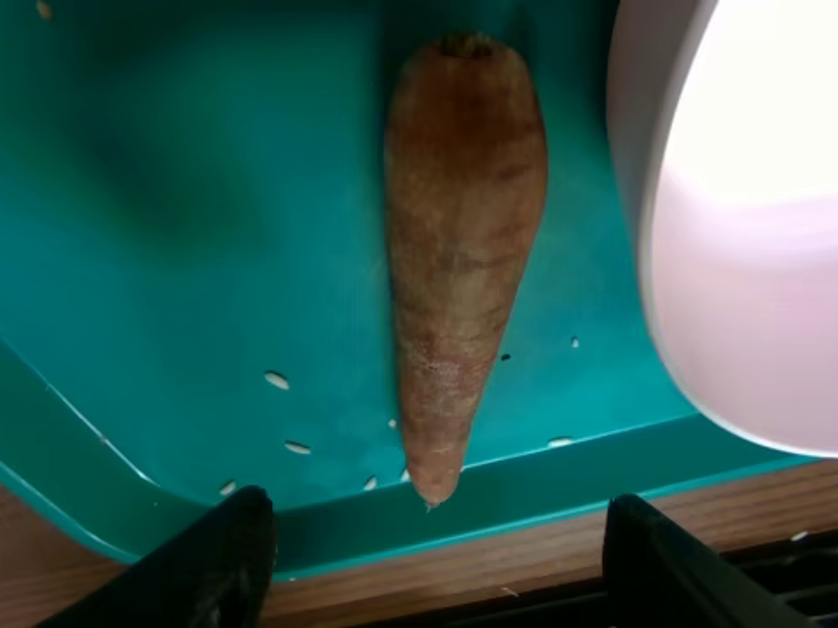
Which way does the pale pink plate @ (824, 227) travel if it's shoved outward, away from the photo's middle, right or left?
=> Right
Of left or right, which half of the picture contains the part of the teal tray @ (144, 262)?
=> Left
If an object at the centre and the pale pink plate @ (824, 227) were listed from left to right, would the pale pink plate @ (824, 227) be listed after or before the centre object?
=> After
